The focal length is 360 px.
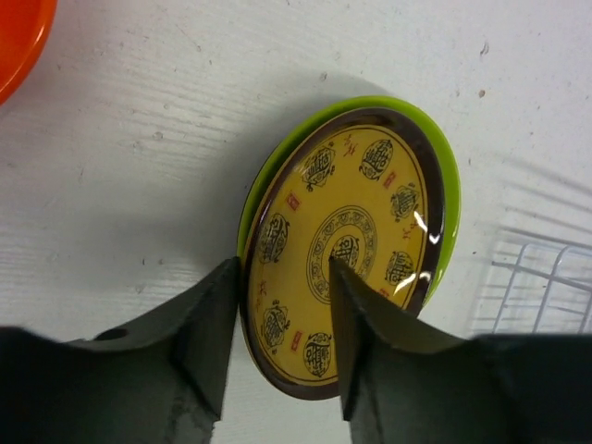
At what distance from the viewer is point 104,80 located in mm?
145

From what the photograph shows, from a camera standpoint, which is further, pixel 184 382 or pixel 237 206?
pixel 237 206

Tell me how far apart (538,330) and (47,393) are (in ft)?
1.395

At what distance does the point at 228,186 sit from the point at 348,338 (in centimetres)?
10.5

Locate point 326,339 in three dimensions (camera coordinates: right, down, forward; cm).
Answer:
(1.3, 6.0, 18.8)

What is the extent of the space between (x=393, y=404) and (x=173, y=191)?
0.139 metres

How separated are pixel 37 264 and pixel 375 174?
15.9cm

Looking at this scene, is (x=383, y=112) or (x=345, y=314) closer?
(x=345, y=314)

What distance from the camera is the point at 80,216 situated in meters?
0.152

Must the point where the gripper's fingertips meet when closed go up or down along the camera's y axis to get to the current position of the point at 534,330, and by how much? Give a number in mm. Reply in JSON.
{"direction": "down", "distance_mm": 81}

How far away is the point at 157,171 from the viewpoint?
0.162 m

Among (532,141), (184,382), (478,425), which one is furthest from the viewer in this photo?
(532,141)

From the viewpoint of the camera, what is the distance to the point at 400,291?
222mm

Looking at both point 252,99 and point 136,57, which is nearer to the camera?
point 136,57

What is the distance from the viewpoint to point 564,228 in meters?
0.338

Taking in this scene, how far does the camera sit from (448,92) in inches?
9.15

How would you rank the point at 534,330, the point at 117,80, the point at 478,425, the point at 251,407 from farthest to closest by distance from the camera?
the point at 534,330 → the point at 251,407 → the point at 117,80 → the point at 478,425

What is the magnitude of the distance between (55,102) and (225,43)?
75mm

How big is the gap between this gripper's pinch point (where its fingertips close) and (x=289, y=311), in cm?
3.0

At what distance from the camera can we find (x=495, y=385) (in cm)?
3.1

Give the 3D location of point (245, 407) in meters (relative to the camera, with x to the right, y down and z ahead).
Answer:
(-0.034, 0.109, 0.214)

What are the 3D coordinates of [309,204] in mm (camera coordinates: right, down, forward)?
(4, -9, 169)

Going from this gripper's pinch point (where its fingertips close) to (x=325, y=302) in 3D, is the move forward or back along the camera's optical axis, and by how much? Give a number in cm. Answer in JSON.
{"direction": "forward", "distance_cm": 3.8}

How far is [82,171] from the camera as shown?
0.149 meters

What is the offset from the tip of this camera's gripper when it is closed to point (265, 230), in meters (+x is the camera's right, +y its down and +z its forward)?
(-0.007, -0.022, 0.006)

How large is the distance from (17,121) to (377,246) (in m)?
0.174

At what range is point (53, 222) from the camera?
14.8cm
